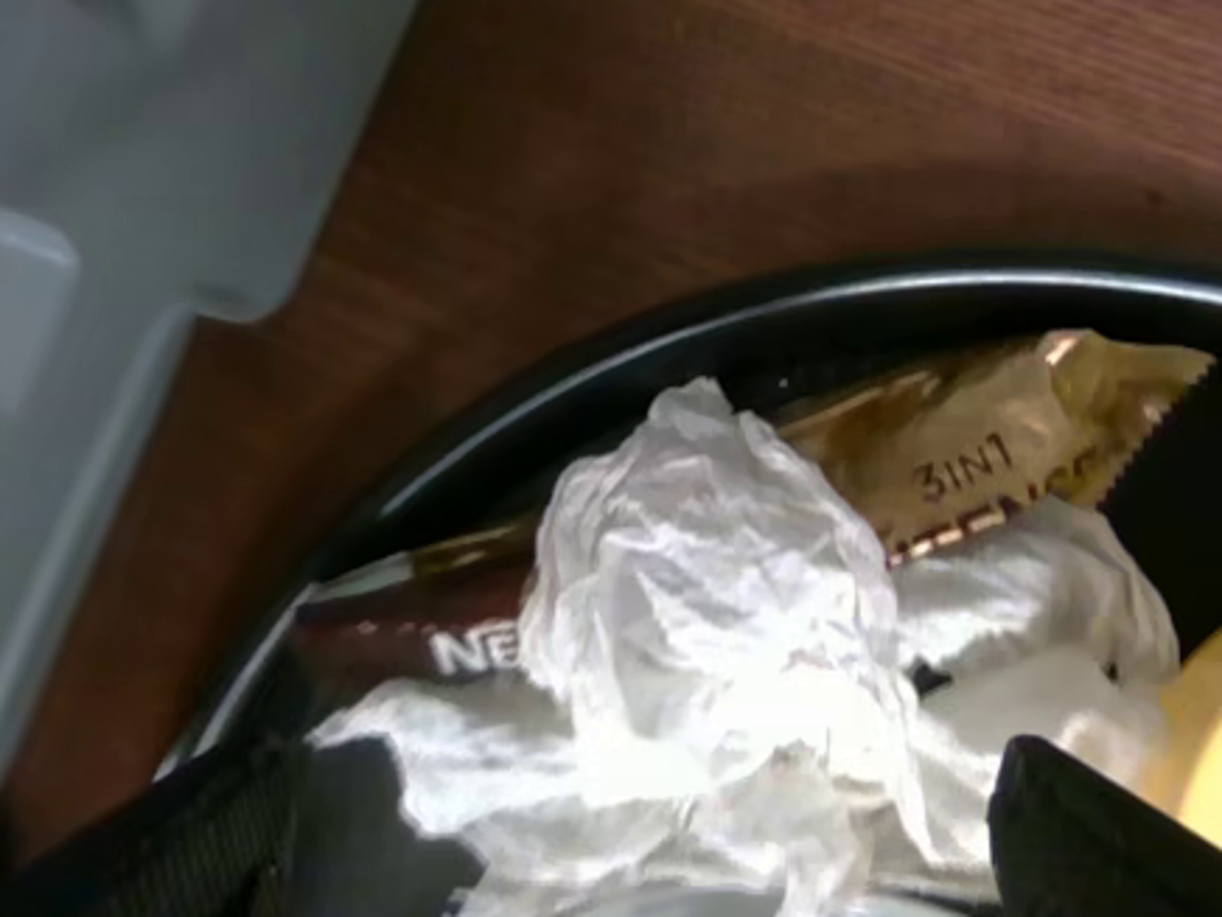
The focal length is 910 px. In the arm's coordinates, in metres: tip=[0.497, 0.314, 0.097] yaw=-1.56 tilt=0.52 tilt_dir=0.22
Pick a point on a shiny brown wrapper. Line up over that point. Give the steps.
Shiny brown wrapper: pixel (1015, 422)
Where the gripper would land: (678, 682)
Offset right in the picture ≈ 0.058 m
Offset up in the picture ≈ 0.044 m
Picture right, in the arm's axes = (cos(yaw), sin(yaw)) = (cos(-1.56), sin(-1.56)) = (0.011, -1.000)
Picture up, in the arm's axes = (-sin(yaw), cos(yaw)) = (1.000, 0.011)
Move = offset right · picture right + offset up · picture up = 0.058 · (0.011, -1.000) + 0.044 · (1.000, 0.011) = (0.045, -0.058) m
New position = tip + move = (0.497, 0.314) + (0.045, -0.058) = (0.542, 0.256) m
Distance to move = √(0.045² + (-0.058)²) = 0.073 m
Already lined up (within 0.02 m)? 0.073 ≥ 0.02, so no
